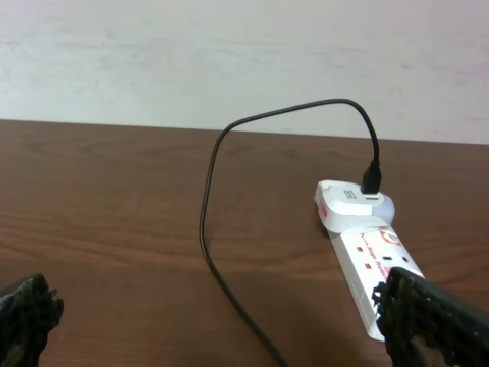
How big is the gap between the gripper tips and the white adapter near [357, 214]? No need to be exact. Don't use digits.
Twenty-seven centimetres.
